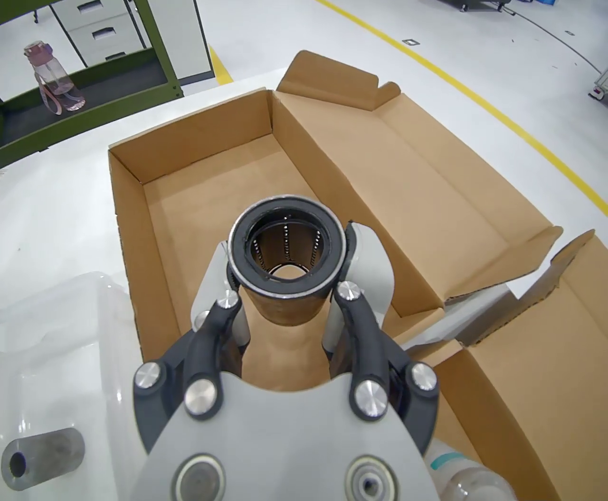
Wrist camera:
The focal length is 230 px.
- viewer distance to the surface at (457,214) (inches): 10.2
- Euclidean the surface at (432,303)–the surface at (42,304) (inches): 11.5
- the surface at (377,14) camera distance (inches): 79.5
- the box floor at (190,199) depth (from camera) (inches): 11.7
